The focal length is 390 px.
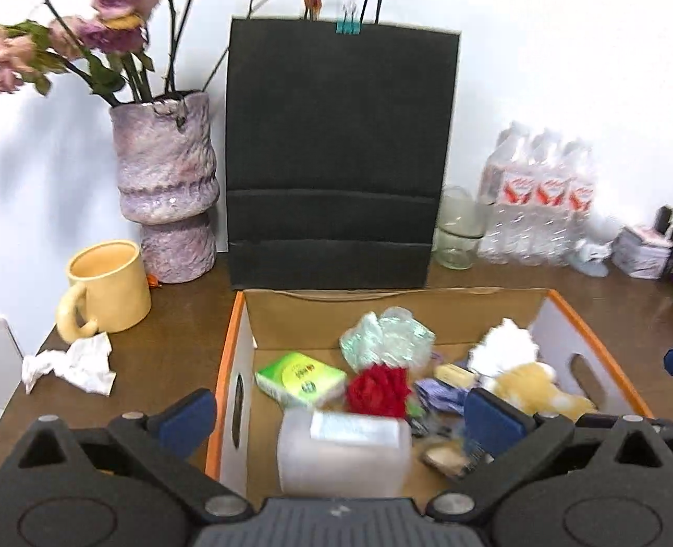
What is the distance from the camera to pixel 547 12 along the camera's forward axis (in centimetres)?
42.0

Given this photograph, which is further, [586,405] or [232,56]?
[232,56]

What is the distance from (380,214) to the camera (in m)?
0.454

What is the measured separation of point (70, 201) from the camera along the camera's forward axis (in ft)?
1.690

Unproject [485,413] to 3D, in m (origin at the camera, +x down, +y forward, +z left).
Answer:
(0.044, 0.113, -0.048)

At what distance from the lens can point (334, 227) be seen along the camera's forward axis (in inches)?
18.04

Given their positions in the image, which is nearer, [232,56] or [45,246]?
[232,56]

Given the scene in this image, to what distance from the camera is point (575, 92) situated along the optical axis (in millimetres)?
485

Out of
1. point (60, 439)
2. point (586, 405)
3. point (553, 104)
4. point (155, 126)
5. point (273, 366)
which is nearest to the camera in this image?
point (60, 439)

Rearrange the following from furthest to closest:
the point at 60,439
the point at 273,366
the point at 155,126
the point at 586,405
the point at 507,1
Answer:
1. the point at 507,1
2. the point at 155,126
3. the point at 273,366
4. the point at 586,405
5. the point at 60,439

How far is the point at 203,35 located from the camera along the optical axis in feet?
1.385

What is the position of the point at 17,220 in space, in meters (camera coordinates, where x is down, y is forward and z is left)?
(-0.103, 0.515, 0.561)

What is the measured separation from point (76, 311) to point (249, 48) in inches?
13.50

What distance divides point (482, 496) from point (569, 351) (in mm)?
348

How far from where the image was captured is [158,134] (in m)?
0.375

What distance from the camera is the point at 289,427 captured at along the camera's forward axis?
0.228m

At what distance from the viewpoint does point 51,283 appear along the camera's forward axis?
582mm

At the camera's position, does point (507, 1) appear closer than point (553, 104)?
Yes

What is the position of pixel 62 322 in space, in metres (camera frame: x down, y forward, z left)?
(0.045, 0.323, 0.278)

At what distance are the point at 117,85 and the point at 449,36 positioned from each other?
0.361 m

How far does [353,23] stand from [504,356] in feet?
1.213

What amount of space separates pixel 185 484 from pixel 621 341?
54.5cm

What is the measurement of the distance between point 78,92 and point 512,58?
2.071ft
